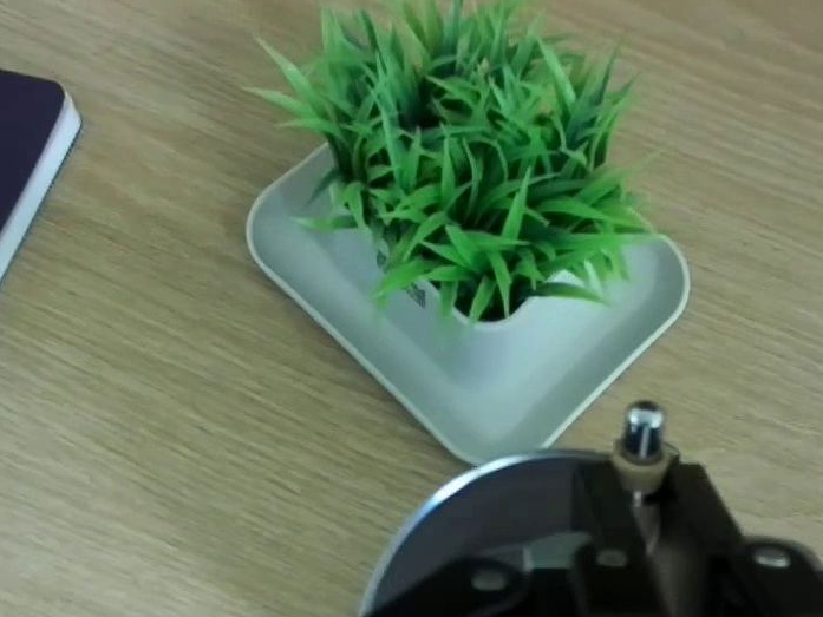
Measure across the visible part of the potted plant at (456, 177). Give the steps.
True size ≈ 14.0 cm
Edges: (320, 46), (638, 352)
Size in pixels = √((638 − 320)² + (352 − 46)²) = 441 px
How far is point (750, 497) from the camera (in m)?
0.292
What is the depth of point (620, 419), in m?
0.297
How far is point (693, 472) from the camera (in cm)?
16.3
